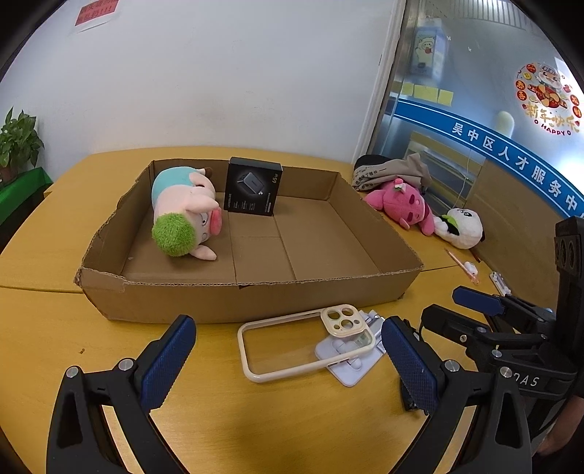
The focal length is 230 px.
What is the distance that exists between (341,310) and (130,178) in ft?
2.079

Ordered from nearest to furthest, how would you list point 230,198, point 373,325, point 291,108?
point 373,325 → point 230,198 → point 291,108

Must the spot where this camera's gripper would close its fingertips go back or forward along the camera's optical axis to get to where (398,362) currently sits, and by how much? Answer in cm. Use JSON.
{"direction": "back", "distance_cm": 4.6}

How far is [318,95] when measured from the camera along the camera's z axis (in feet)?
2.808

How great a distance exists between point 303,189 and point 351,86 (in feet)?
2.530

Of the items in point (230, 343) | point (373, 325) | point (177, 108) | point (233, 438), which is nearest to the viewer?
point (233, 438)

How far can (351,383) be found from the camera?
212 millimetres

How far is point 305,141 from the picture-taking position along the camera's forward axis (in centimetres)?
99.4

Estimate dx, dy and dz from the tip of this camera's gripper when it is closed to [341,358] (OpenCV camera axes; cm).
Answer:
(5.6, 7.8, 8.3)

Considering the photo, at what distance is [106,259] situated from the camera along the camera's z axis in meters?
0.220

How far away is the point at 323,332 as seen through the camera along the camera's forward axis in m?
0.271

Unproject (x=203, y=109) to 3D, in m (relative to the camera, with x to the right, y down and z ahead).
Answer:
(-0.357, -0.593, 0.756)

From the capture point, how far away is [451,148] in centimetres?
68.4

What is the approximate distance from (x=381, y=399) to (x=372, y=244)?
291mm

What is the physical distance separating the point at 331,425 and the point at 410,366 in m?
0.168

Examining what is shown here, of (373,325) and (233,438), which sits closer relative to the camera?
(233,438)

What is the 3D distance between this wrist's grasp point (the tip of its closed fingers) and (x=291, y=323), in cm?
15.3

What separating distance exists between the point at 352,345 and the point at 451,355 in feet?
0.665

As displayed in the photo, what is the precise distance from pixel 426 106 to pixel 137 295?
121.3 cm

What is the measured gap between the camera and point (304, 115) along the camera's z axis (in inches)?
35.72

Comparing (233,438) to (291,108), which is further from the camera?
(291,108)

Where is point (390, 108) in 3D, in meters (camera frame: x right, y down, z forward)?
(0.548, -0.765, 0.936)

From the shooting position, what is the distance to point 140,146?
0.747 meters

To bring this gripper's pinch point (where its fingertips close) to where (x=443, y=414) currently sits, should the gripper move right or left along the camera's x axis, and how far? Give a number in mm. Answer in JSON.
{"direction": "right", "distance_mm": 47}

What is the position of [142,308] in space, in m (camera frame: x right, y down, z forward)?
(-0.153, 0.060, 0.194)

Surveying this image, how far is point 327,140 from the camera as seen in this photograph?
1.021 metres
